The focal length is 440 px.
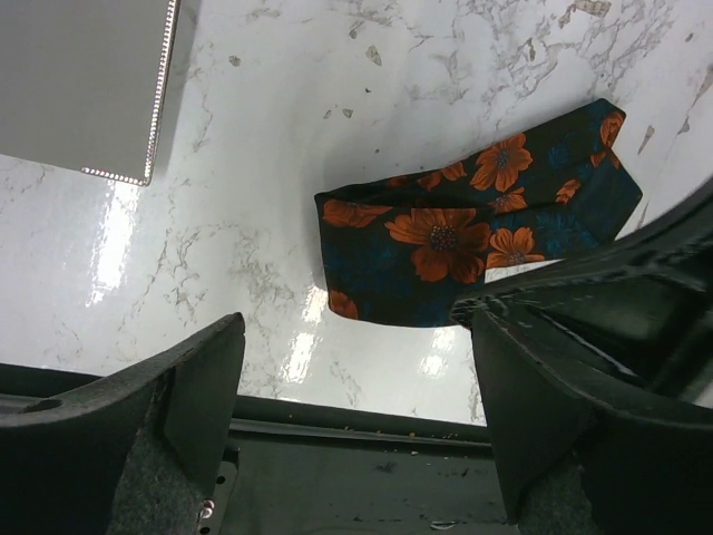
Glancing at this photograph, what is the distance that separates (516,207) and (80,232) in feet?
0.84

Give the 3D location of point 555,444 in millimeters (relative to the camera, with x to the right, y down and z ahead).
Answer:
(38, 34, 85)

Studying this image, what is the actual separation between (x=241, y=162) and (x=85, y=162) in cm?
7.3

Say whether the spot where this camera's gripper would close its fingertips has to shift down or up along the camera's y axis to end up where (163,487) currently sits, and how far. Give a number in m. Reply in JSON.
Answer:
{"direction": "down", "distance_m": 0.025}

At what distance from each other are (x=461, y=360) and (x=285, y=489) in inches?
6.09

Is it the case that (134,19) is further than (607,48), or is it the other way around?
(607,48)

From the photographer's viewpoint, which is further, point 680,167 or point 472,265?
point 680,167

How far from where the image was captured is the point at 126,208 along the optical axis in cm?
22.4

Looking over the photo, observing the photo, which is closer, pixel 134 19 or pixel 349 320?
pixel 134 19

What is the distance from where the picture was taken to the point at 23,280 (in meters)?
0.22

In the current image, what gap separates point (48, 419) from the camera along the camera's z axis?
0.06m

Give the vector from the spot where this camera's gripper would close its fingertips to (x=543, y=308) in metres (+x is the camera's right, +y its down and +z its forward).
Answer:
(0.074, -0.003, 0.026)

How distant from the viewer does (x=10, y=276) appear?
0.22m

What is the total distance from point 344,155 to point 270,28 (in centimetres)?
7.4

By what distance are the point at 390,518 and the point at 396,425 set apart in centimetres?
8.3

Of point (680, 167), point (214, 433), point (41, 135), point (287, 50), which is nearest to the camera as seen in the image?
point (214, 433)

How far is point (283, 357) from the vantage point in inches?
10.90

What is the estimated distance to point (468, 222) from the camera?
0.21 meters

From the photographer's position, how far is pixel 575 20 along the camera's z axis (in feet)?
0.88

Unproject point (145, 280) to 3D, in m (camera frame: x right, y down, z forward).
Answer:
(-0.119, 0.006, 0.238)

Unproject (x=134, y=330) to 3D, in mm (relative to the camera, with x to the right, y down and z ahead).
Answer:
(-129, 34, 244)

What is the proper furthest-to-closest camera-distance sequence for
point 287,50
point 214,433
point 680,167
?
1. point 680,167
2. point 287,50
3. point 214,433

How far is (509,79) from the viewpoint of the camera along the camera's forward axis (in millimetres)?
267

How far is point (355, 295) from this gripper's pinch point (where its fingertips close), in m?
0.08

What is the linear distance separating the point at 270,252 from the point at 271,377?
3.24 inches

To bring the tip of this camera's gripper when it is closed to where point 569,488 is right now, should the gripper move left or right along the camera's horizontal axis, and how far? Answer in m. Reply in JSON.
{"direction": "right", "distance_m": 0.040}

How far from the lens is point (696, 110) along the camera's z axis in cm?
31.8
